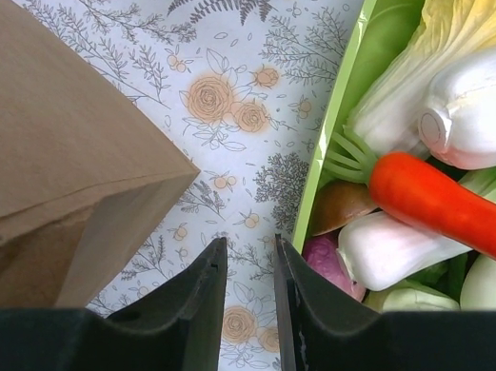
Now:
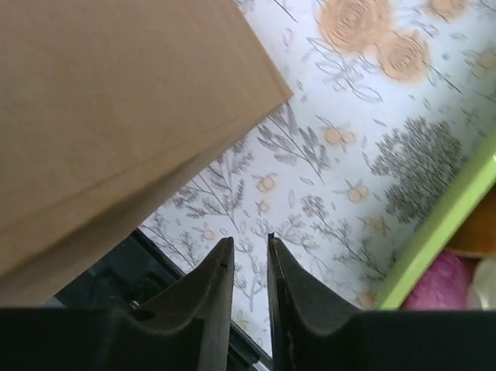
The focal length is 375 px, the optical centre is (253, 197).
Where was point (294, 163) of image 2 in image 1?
[197, 210]
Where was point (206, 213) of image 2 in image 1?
[137, 272]
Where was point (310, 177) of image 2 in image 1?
[213, 218]
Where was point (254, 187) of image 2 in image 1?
[172, 239]
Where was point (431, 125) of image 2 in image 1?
[285, 157]
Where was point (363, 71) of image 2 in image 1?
[227, 132]
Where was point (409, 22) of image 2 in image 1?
[248, 94]
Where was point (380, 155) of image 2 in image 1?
[258, 187]
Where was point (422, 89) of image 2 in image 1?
[271, 134]
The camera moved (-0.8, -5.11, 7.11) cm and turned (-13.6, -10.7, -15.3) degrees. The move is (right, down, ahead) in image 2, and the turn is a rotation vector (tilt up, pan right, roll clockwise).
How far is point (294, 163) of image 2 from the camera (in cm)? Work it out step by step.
In image 1: (197, 210)
Lens distortion: small
Without the rotation = (197, 210) rotated by (13.6, 10.7, 15.3) degrees = (277, 115)
Shift in y = 115 - 163 = -48 px
Pixels from centre = 115 - 197 = -82 px
Depth = (focal length * move down - pixels from centre * move ahead) / shift = (375 * (-5.11) - (-82) * 7.11) / (-48) = (-1916.25 - (-583.02)) / (-48) = -1333.23 / (-48) = 27.8 cm
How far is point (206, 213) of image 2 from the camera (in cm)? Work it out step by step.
In image 1: (137, 272)
Lens distortion: small
Without the rotation = (137, 272) rotated by (13.6, 10.7, 15.3) degrees = (207, 159)
Shift in y = 159 - 213 = -54 px
Pixels from centre = 159 - 197 = -38 px
Depth = (focal length * move down - pixels from centre * move ahead) / shift = (375 * (-5.11) - (-38) * 7.11) / (-54) = (-1916.25 - (-270.18)) / (-54) = -1646.07 / (-54) = 30.5 cm
